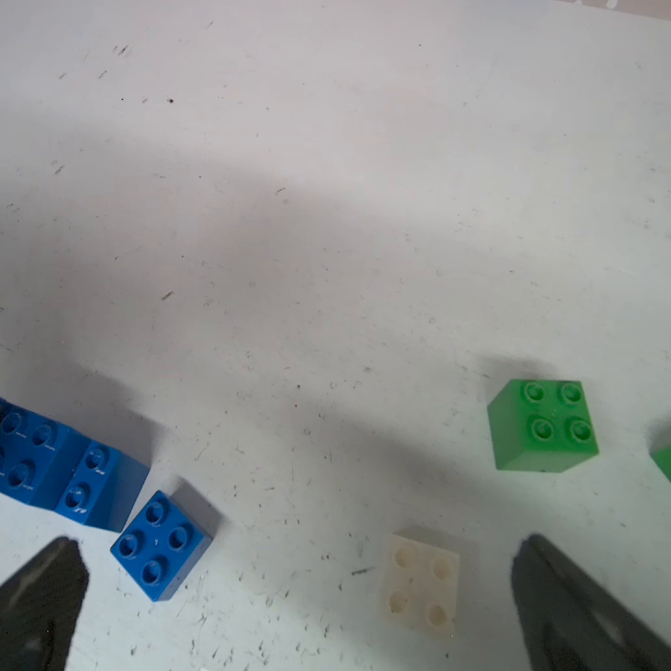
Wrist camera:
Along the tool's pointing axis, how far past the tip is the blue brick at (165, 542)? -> Something like 7.2 cm.
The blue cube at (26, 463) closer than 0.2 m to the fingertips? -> yes
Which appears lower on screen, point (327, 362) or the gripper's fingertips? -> The gripper's fingertips are lower in the image.
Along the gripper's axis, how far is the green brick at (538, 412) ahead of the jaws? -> About 9.7 cm along the axis.
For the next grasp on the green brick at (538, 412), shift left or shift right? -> From what I can see, right.
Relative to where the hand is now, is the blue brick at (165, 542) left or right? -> The answer is left.
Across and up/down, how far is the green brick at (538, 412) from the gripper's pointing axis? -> You'd move 10.7 cm to the right and 4.0 cm down.
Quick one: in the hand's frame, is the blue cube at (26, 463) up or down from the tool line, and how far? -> The up/down offset of the blue cube at (26, 463) from the tool axis, in the end effector's frame, is 5.0 cm down.
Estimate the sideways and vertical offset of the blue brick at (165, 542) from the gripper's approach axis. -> Aligning the claw with the blue brick at (165, 542) in gripper coordinates takes 6.2 cm to the left and 9.1 cm down.
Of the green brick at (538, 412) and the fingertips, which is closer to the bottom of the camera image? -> The fingertips are nearer the bottom of the camera image than the green brick at (538, 412).
